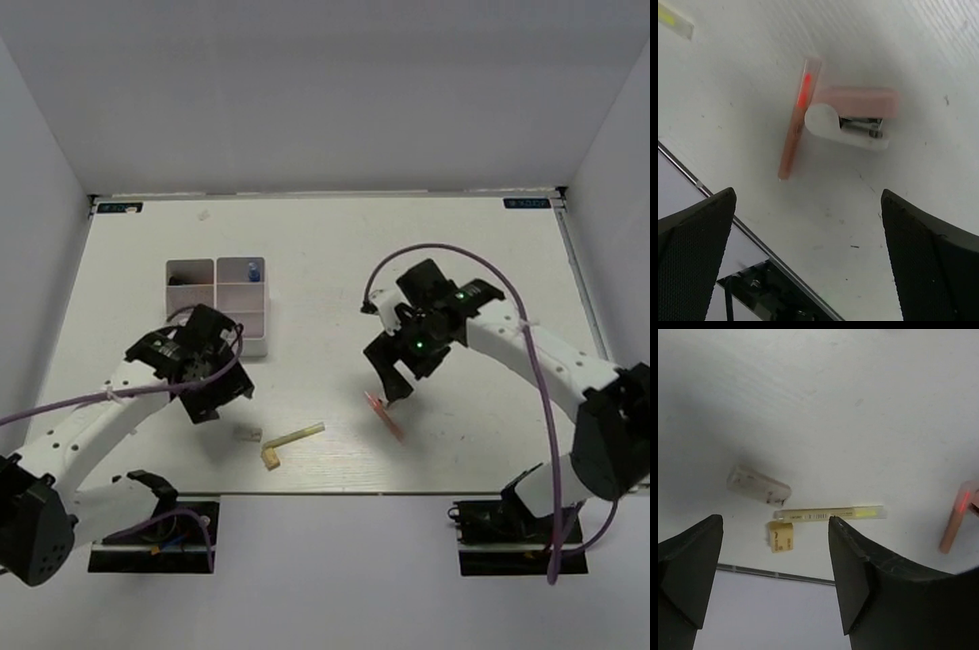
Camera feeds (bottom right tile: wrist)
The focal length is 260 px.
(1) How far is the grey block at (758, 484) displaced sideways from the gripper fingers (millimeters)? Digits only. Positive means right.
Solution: -16
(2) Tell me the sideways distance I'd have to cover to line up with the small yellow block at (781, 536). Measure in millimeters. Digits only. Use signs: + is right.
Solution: 3
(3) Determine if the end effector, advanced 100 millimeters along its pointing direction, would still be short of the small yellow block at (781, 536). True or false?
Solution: false
